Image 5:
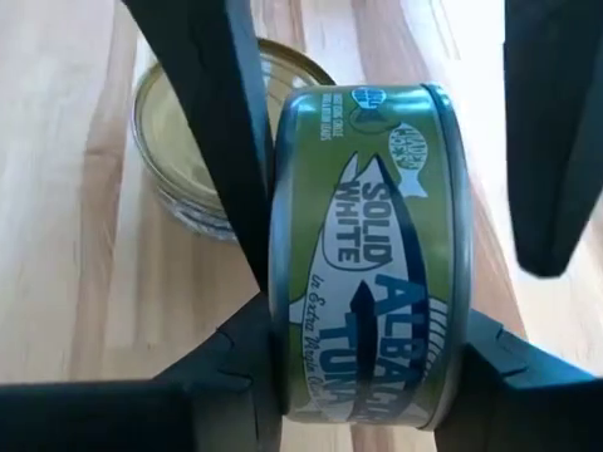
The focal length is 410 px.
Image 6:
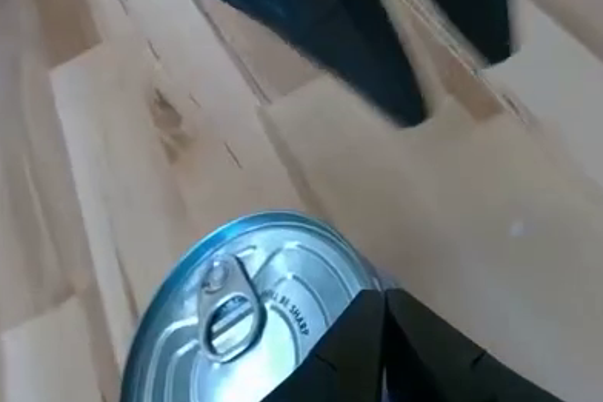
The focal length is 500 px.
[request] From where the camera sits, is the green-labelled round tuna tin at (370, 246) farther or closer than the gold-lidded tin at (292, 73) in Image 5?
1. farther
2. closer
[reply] 2. closer
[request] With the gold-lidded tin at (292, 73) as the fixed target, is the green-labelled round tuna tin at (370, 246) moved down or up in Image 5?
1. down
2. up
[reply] 2. up
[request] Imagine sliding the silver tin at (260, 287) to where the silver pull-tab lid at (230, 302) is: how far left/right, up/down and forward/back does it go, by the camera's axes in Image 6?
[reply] 0.9 cm left, 0.4 cm down, 0.0 cm forward
